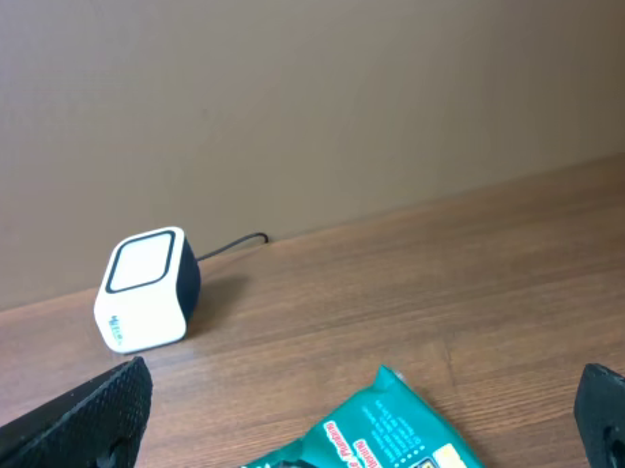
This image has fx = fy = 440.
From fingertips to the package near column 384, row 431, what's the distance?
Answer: 20.0cm
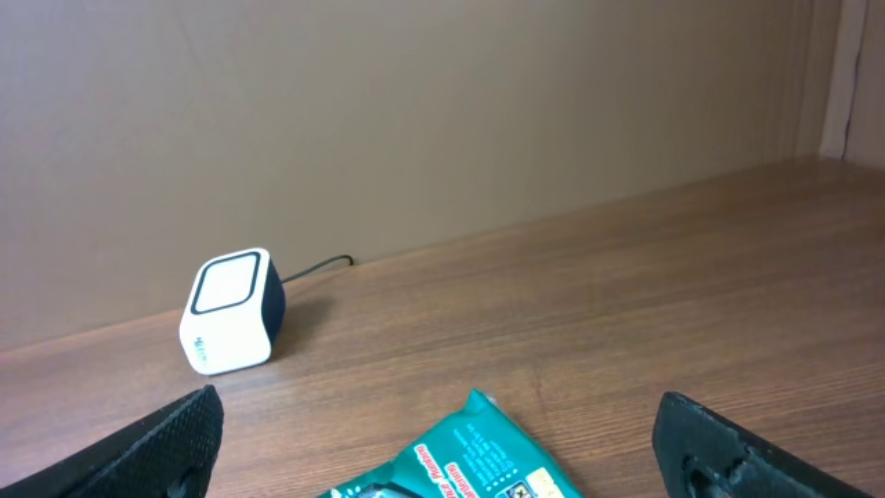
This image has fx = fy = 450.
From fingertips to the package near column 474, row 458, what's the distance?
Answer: 19.7cm
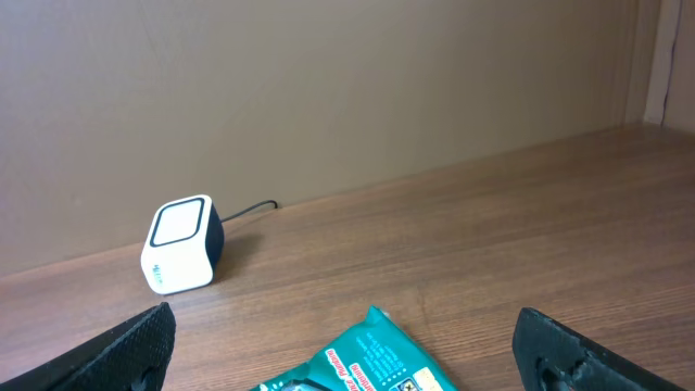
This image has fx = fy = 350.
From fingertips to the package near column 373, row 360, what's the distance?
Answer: 19.8cm
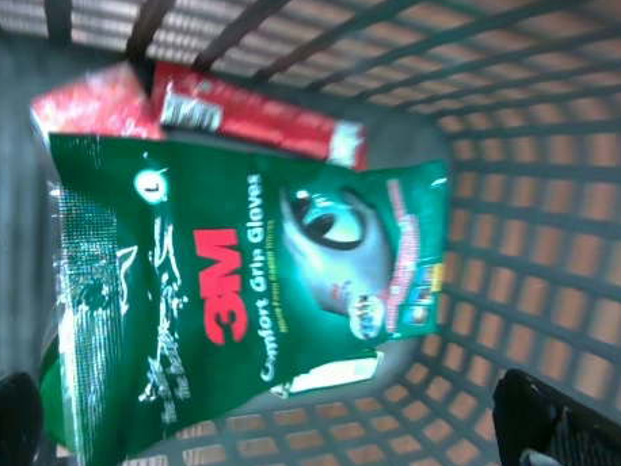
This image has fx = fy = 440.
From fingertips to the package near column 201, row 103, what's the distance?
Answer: 19.8cm
